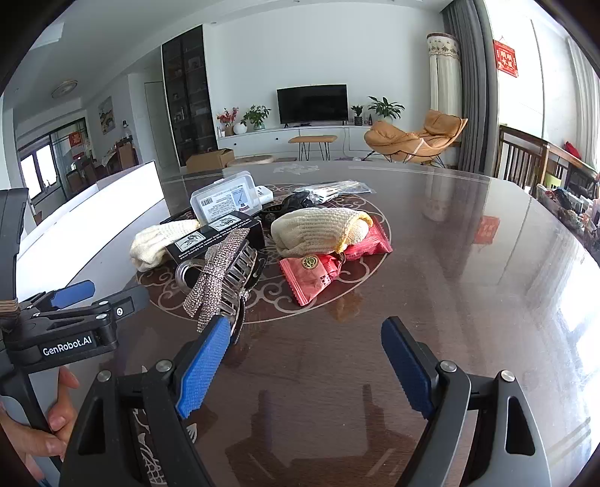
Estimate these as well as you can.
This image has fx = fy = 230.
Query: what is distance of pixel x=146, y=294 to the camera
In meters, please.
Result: approx. 0.144 meters
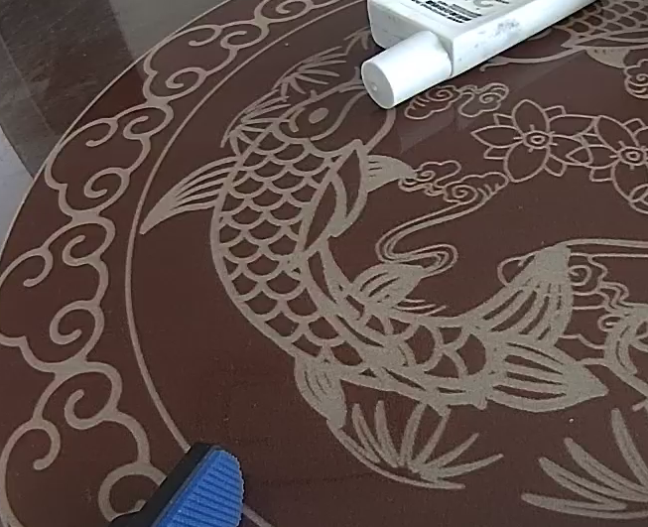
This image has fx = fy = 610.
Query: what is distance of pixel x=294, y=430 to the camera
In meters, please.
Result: approx. 0.124 meters
